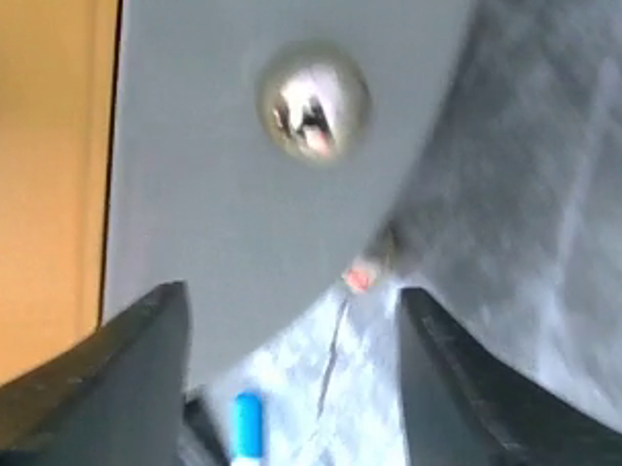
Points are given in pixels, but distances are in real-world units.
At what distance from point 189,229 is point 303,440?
0.601 ft

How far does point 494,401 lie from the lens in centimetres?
9.0

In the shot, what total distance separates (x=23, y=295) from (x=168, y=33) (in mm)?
65

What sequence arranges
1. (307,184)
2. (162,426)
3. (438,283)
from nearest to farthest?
(162,426)
(307,184)
(438,283)

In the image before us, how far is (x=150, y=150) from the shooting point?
0.526 ft

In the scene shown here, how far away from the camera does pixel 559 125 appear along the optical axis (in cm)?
18.1

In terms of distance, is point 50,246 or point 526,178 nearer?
point 50,246

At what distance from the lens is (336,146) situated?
6.25 inches

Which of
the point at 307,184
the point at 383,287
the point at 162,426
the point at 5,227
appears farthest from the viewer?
the point at 383,287

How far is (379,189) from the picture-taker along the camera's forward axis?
7.60 inches

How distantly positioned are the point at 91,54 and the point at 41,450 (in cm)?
8.5

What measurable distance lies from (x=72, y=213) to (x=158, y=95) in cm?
3.1

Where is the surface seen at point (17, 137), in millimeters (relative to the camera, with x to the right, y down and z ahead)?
(-53, -17, 146)

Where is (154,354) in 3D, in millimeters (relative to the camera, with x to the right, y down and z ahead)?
(-24, 18, 123)

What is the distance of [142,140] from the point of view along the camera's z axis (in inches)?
6.22

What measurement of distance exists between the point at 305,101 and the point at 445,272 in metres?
0.091

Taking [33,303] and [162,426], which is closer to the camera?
[162,426]

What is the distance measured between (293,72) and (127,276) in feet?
0.198

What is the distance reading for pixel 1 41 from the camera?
0.133 meters

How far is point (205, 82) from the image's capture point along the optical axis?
155 millimetres

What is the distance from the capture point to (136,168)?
16.1 centimetres

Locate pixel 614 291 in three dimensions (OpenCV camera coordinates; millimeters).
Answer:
(65, 12, 172)

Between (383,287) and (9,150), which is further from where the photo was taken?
(383,287)
